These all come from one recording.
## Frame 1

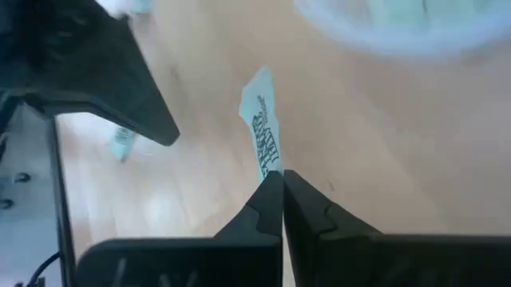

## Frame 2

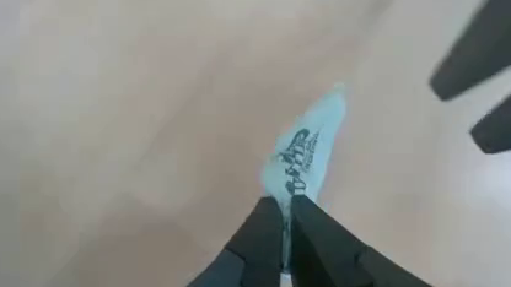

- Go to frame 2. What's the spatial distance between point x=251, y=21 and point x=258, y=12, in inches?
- A string stretched from point x=251, y=21 to point x=258, y=12 would measure 0.2 in.
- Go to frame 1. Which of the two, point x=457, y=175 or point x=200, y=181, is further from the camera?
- Comparing point x=457, y=175 with point x=200, y=181, the object at greater depth is point x=200, y=181.
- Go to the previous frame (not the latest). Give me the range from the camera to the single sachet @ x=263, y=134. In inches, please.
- Relative to the camera, the single sachet @ x=263, y=134 sits at a depth of 4.8 in.
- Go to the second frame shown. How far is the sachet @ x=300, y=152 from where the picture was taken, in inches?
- Along the camera's viewing axis, the sachet @ x=300, y=152 is 4.7 in out.
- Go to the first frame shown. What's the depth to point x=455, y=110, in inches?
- The range from the camera to point x=455, y=110 is 4.2 in.
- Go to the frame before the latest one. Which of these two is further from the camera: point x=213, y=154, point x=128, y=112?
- Of point x=213, y=154 and point x=128, y=112, the one sitting further away is point x=213, y=154.
